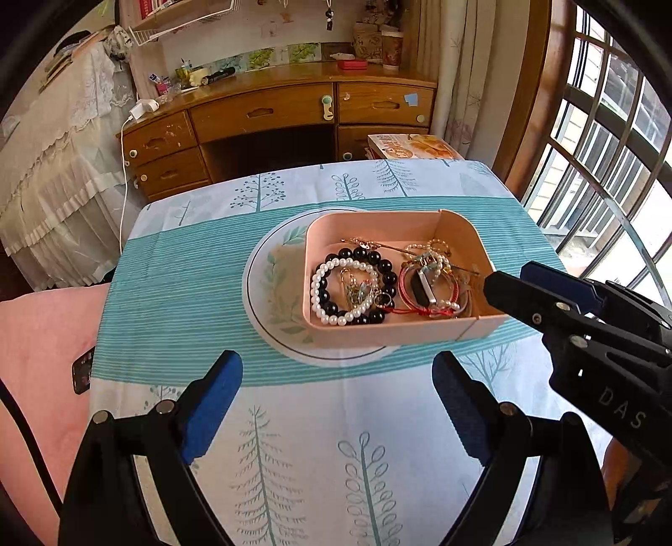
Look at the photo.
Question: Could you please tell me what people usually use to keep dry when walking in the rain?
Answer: An umbrella or a raincoat

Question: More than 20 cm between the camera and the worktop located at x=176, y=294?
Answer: yep

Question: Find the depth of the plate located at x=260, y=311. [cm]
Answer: approx. 25.1 cm

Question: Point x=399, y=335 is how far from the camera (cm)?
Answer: approx. 20.5 cm

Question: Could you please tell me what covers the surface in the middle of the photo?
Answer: A white and teal plant-patterned cloth

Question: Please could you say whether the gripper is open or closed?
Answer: It is open

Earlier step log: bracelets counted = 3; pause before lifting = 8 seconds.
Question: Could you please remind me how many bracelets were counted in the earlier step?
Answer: 3 bracelets

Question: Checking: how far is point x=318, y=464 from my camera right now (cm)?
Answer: approx. 17.1 cm

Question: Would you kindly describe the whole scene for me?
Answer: A gripper with dark jaws reaches over a cloth-covered table, where an open container holds beaded bracelets and other jewellery. Behind it is a wooden desk with drawers, and a window with metal bars is on the right. Something covered in pale lace stands on the left, above a pink surface.

